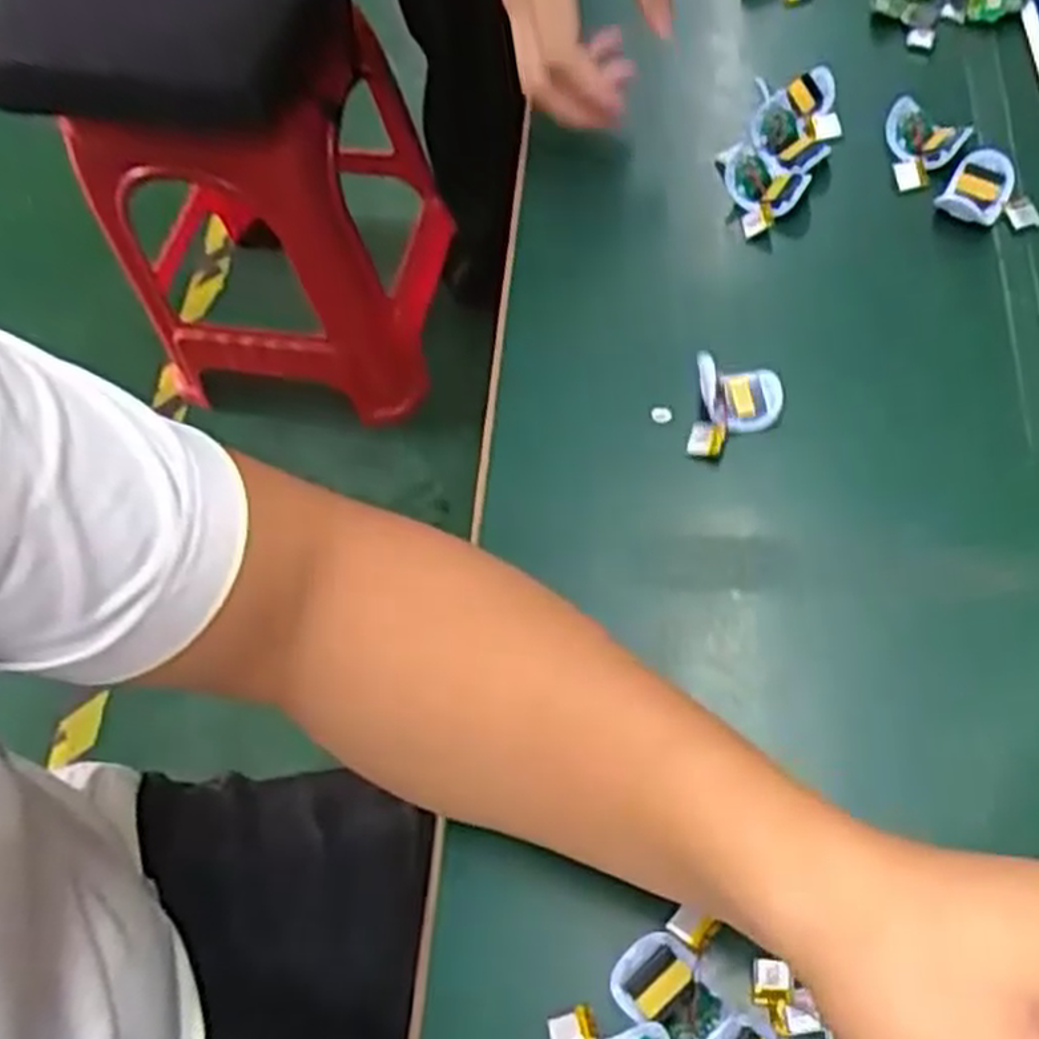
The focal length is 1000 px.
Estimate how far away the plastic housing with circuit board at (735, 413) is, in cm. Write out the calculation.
Edge pixels: (708, 353), (708, 461)
True span: about 5.0 cm
Span in pixels = 461 - 353 = 108 px
Distance = focal length * true span / span in pixels = 1000 * 5.0 / 108 = 46.3 cm
